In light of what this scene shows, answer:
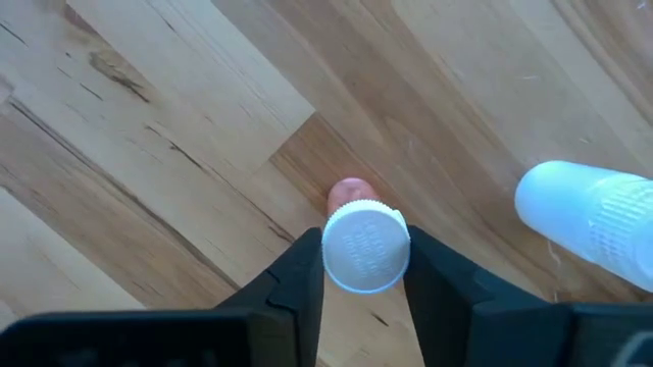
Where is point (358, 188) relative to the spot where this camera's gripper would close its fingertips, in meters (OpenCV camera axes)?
(0.002, -0.017, 0.042)

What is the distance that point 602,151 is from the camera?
150mm

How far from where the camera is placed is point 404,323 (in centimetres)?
16.9

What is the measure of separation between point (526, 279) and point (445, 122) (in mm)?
90

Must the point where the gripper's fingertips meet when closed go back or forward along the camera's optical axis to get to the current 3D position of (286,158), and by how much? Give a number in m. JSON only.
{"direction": "forward", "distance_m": 0.043}

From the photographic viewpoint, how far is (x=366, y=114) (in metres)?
0.148

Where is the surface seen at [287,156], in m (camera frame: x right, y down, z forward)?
(-0.021, -0.013, 0.152)

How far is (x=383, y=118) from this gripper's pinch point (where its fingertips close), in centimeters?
6.3

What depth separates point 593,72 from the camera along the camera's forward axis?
0.471 feet

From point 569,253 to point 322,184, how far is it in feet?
0.413

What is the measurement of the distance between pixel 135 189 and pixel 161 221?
0.020 m

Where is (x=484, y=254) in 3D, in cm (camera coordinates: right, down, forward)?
(7.4, 3.5, 16.1)

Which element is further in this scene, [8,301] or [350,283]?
[8,301]

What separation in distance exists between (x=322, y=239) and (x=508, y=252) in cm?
11.4

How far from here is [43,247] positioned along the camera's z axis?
0.162 metres

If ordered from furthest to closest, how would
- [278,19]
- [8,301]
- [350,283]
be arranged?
[8,301], [278,19], [350,283]

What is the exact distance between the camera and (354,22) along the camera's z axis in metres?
0.140

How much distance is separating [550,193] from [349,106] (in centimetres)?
9.0

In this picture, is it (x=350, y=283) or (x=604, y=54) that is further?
(x=604, y=54)

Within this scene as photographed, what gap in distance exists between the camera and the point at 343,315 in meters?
0.168

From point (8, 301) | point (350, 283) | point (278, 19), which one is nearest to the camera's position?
point (350, 283)

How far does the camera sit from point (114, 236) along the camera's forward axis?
0.160 metres

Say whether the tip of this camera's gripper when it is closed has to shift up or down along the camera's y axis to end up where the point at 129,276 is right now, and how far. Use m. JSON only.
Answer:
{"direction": "down", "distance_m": 0.028}

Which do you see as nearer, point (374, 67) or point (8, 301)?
point (374, 67)

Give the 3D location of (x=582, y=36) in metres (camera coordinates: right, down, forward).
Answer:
(0.107, -0.064, 0.140)

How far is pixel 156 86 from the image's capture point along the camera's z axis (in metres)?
0.146

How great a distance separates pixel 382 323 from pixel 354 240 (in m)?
0.098
